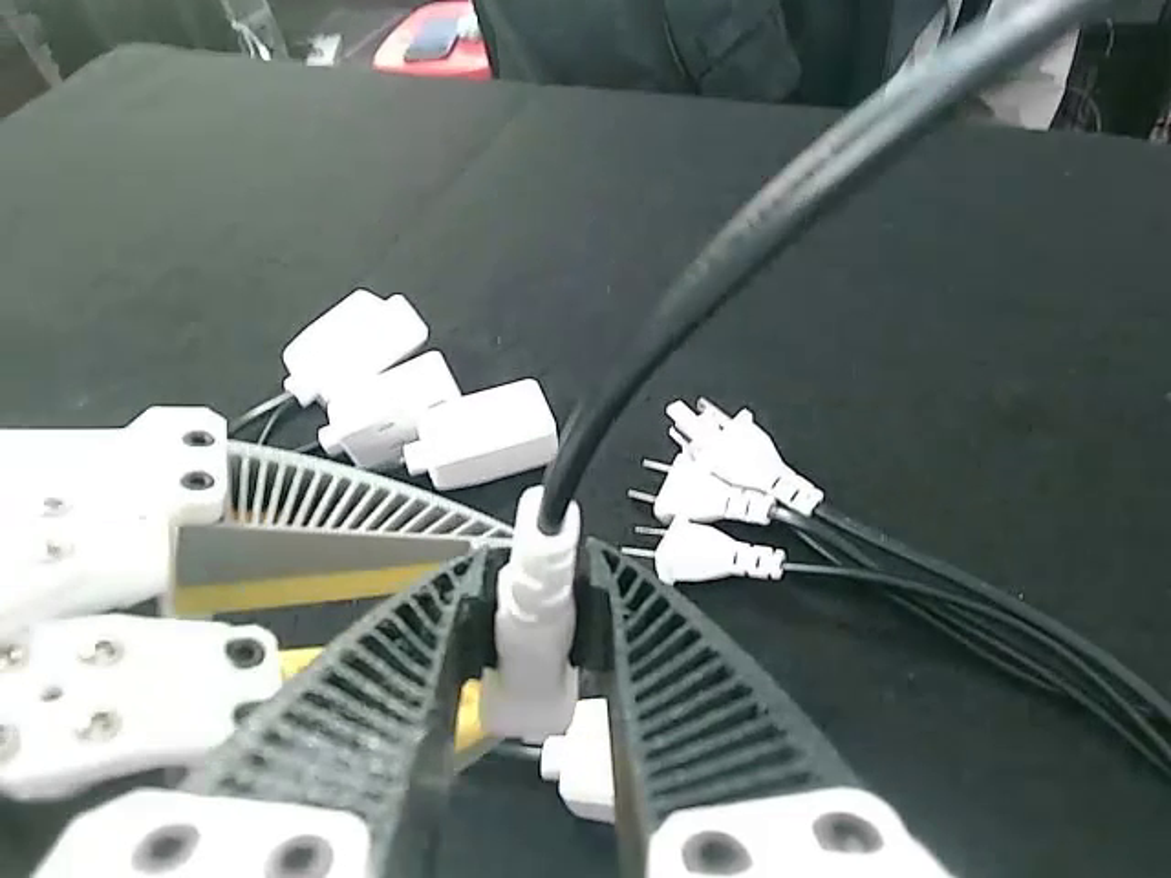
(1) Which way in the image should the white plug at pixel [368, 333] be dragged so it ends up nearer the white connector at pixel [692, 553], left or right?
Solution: Right
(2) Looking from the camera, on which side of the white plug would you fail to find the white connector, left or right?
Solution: Left
